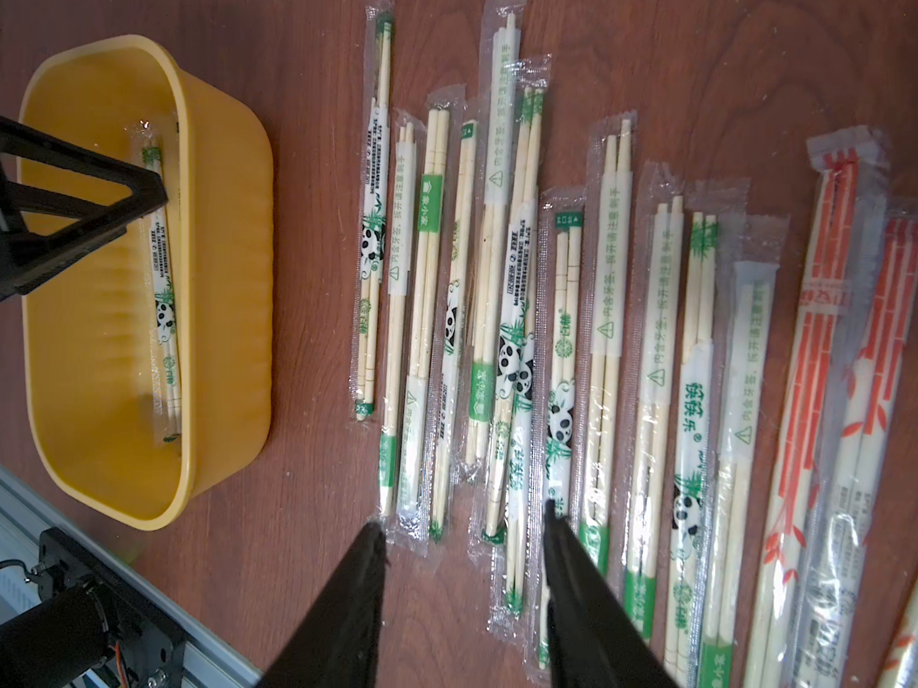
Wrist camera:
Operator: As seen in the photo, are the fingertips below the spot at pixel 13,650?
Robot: no
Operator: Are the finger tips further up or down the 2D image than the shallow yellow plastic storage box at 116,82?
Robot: down
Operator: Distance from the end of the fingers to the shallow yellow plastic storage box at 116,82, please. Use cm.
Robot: 32.4
